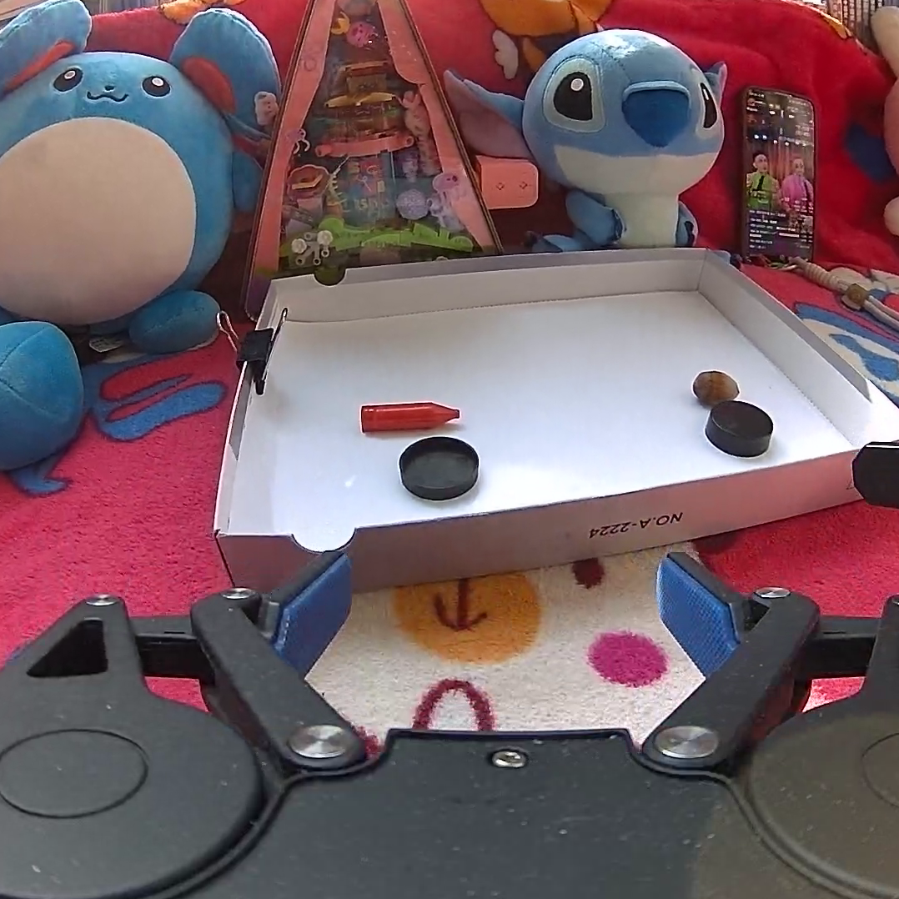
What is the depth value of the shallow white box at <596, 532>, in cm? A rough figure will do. 22 cm
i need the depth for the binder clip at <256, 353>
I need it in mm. 280 mm
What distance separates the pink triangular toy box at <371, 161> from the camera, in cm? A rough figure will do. 36 cm
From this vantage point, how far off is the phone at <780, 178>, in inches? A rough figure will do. 19 in
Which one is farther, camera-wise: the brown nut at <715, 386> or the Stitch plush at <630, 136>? the Stitch plush
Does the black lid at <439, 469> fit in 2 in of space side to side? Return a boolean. true
